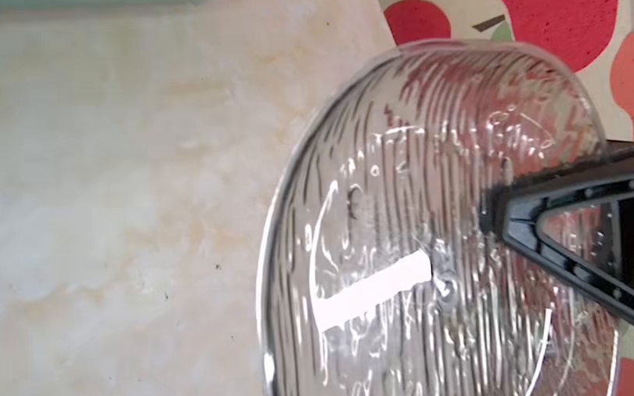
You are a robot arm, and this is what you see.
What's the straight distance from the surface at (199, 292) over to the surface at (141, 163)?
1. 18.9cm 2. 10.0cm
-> 2
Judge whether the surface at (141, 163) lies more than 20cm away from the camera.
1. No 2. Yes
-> 2
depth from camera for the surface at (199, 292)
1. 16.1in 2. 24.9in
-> 1
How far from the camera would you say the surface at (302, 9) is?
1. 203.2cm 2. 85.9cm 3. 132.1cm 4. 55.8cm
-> 4
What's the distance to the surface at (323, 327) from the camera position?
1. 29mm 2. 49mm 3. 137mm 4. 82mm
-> 3
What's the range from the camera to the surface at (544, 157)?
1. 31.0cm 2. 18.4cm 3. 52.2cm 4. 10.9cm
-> 2
